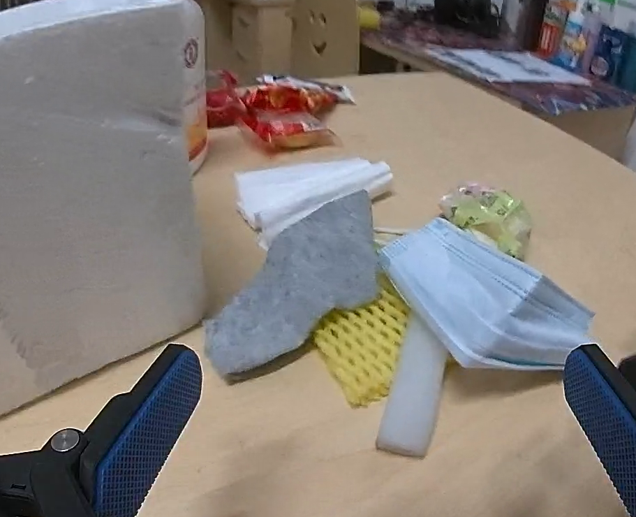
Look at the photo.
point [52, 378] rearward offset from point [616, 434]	4 in
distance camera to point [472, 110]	20 in
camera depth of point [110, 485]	3 in
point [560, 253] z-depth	11 in
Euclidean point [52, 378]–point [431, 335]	7 in
